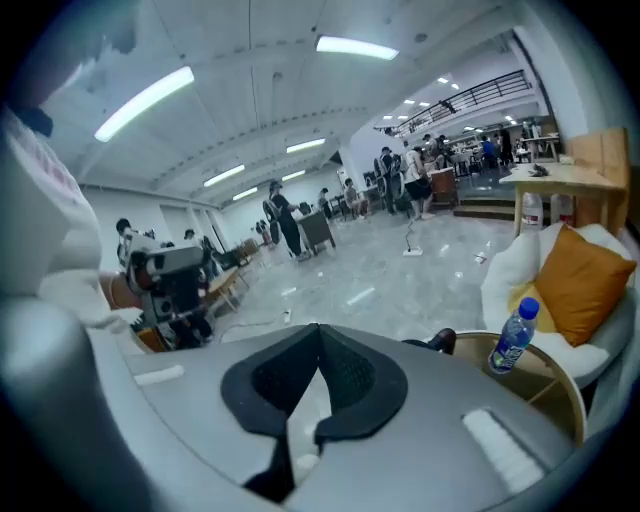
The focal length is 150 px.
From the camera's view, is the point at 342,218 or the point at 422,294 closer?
the point at 422,294

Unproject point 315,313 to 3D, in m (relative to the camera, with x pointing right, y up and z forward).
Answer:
(-0.045, -0.611, 1.395)

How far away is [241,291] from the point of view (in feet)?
8.99

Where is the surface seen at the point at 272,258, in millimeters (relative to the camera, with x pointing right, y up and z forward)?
(-1349, -232, 4167)

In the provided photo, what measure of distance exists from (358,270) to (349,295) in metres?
0.45

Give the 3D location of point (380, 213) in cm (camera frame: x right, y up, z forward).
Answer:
(174.9, 106.8, 414.5)

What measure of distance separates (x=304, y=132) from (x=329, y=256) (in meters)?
3.32

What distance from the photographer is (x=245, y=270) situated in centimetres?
415.7

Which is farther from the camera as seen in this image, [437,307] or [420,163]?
[420,163]

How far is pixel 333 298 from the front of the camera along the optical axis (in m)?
1.50

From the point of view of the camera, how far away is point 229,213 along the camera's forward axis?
4.81 metres

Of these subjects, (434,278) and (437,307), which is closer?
(437,307)

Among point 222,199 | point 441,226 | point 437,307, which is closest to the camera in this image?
point 437,307

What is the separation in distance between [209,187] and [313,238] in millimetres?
4058

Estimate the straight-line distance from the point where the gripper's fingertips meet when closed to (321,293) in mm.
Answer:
1633

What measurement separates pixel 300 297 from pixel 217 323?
1.38 m

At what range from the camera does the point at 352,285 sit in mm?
1582

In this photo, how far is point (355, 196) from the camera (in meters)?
4.51

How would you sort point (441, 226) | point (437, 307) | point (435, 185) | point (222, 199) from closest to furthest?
point (437, 307) < point (441, 226) < point (435, 185) < point (222, 199)

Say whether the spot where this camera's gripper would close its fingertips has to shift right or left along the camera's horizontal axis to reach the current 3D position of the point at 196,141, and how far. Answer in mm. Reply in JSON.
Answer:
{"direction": "left", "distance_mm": 2297}

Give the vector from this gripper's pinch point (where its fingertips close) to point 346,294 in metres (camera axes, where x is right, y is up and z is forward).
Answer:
(0.274, -0.395, 1.378)

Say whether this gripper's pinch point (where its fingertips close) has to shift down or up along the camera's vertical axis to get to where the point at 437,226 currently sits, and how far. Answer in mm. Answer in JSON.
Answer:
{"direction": "up", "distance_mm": 419}

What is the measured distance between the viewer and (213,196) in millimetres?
4529

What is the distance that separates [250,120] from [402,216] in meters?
3.73

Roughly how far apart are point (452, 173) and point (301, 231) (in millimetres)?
3125

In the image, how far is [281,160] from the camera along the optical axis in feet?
13.99

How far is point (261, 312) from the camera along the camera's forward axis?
1765 mm
